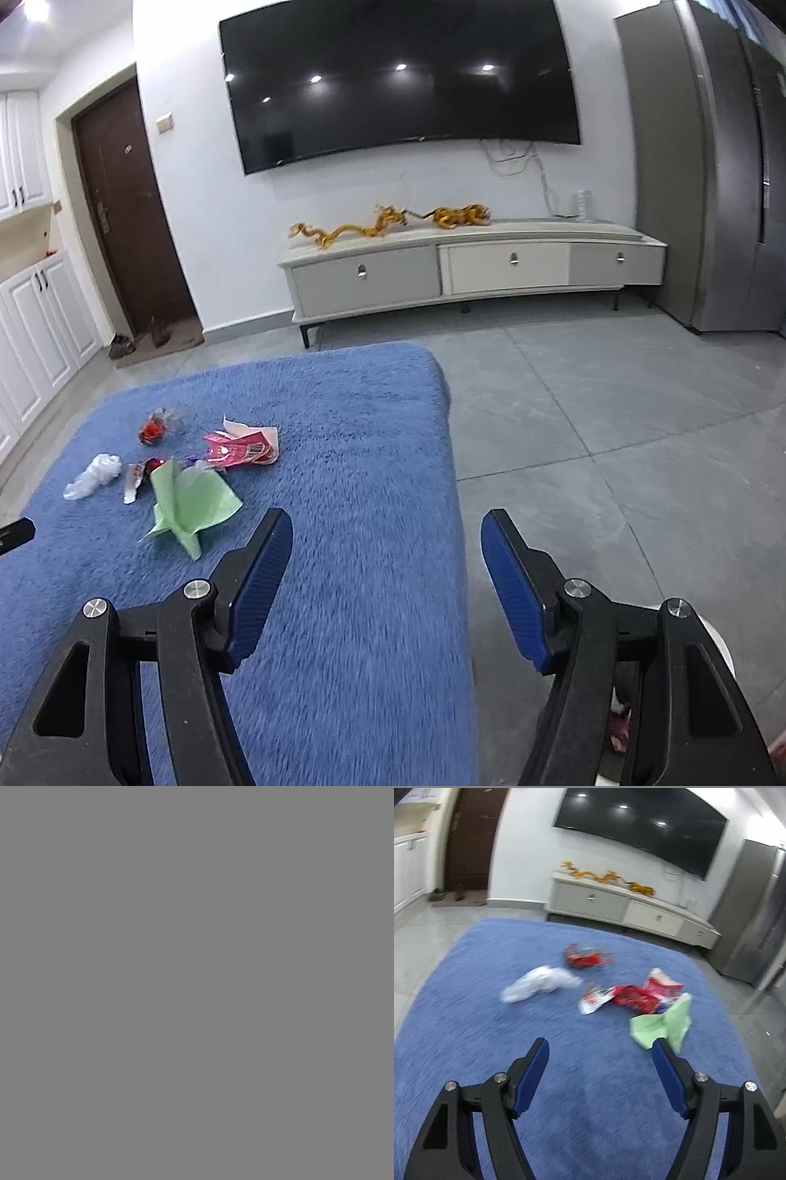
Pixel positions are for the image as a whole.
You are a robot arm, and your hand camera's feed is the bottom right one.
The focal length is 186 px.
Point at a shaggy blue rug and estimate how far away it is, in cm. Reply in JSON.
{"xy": [482, 1029], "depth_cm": 18.2}
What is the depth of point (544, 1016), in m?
0.22
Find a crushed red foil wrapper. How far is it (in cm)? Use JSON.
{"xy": [585, 958], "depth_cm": 28.9}
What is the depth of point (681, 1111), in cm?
6.2
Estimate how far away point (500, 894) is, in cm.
134.2
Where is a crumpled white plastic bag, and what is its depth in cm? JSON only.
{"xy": [540, 984], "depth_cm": 23.6}
